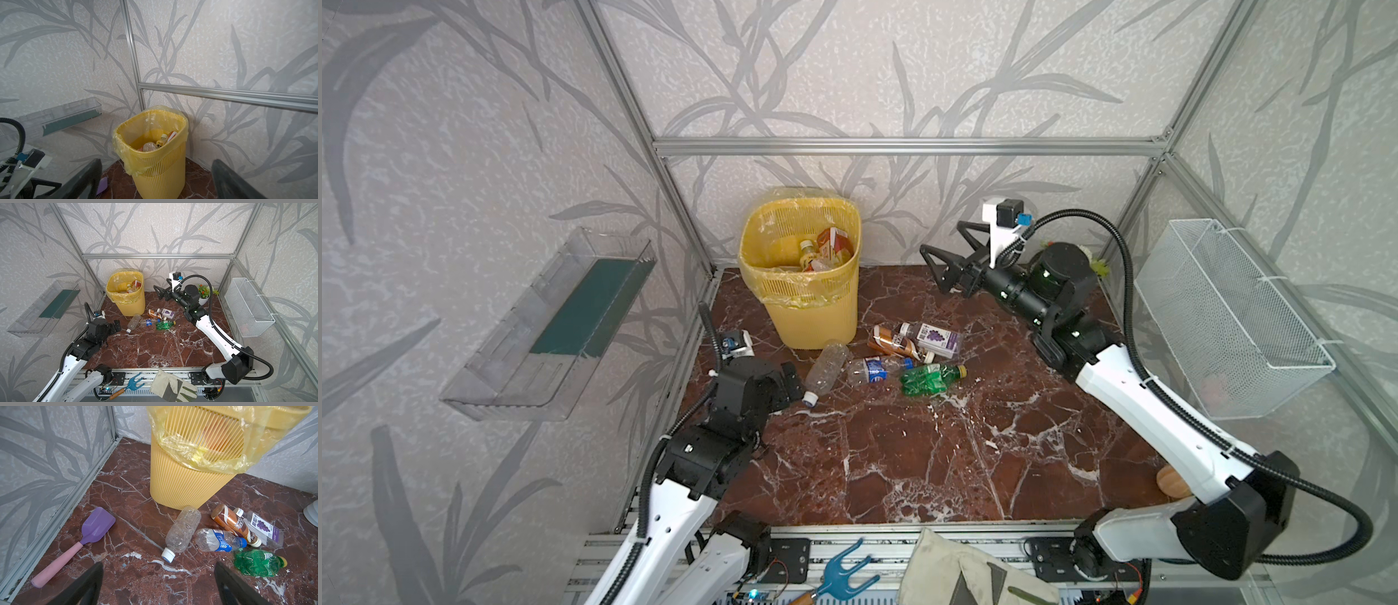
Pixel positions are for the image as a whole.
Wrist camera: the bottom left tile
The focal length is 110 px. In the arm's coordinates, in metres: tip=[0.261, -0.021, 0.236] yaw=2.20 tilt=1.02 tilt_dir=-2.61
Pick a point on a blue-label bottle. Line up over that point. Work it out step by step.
Blue-label bottle: pixel (218, 539)
Spot straight below the gripper: (143, 574)
Offset right in the picture ≈ 0.205 m
Offset up in the picture ≈ 0.078 m
Picture right, in the arm's axes = (cos(yaw), sin(yaw)) = (cos(2.20), sin(2.20)) = (-0.589, 0.808)
Picture up, in the arm's axes = (-sin(yaw), cos(yaw)) = (-0.808, -0.589)
Move = offset right × picture right + offset up × picture up = 0.205 × (-0.589, 0.808) + 0.078 × (-0.808, -0.589) = (-0.184, 0.120) m
New position = tip + move = (0.261, -0.021) + (-0.184, 0.120) = (0.077, 0.099) m
Distance to move = √((-0.184)² + 0.120²) = 0.220 m
Already lined up (within 0.02 m)? 0.220 ≥ 0.02, so no
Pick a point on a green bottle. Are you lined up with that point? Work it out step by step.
Green bottle: pixel (256, 562)
Spot straight below the gripper: (143, 574)
Offset right in the picture ≈ 0.298 m
Offset up in the picture ≈ 0.024 m
Picture right, in the arm's axes = (cos(yaw), sin(yaw)) = (cos(2.20), sin(2.20)) = (-0.589, 0.808)
Picture up, in the arm's axes = (-sin(yaw), cos(yaw)) = (-0.808, -0.589)
Move = offset right × picture right + offset up × picture up = 0.298 × (-0.589, 0.808) + 0.024 × (-0.808, -0.589) = (-0.195, 0.227) m
New position = tip + move = (0.261, -0.021) + (-0.195, 0.227) = (0.066, 0.206) m
Distance to move = √((-0.195)² + 0.227²) = 0.299 m
Lined up (within 0.02 m)? 0.299 ≥ 0.02, so no
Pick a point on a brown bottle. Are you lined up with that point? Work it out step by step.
Brown bottle: pixel (232, 524)
Spot straight below the gripper: (143, 574)
Offset right in the picture ≈ 0.265 m
Offset up in the picture ≈ 0.123 m
Picture right, in the arm's axes = (cos(yaw), sin(yaw)) = (cos(2.20), sin(2.20)) = (-0.589, 0.808)
Picture up, in the arm's axes = (-sin(yaw), cos(yaw)) = (-0.808, -0.589)
Move = offset right × picture right + offset up × picture up = 0.265 × (-0.589, 0.808) + 0.123 × (-0.808, -0.589) = (-0.255, 0.142) m
New position = tip + move = (0.261, -0.021) + (-0.255, 0.142) = (0.006, 0.121) m
Distance to move = √((-0.255)² + 0.142²) = 0.292 m
Lined up (within 0.02 m)? 0.292 ≥ 0.02, so no
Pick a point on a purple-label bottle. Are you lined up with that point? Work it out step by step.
Purple-label bottle: pixel (265, 530)
Spot straight below the gripper: (143, 574)
Offset right in the picture ≈ 0.393 m
Offset up in the picture ≈ 0.116 m
Picture right, in the arm's axes = (cos(yaw), sin(yaw)) = (cos(2.20), sin(2.20)) = (-0.589, 0.808)
Picture up, in the arm's axes = (-sin(yaw), cos(yaw)) = (-0.808, -0.589)
Move = offset right × picture right + offset up × picture up = 0.393 × (-0.589, 0.808) + 0.116 × (-0.808, -0.589) = (-0.325, 0.249) m
New position = tip + move = (0.261, -0.021) + (-0.325, 0.249) = (-0.064, 0.228) m
Distance to move = √((-0.325)² + 0.249²) = 0.409 m
Lined up (within 0.02 m)? 0.409 ≥ 0.02, so no
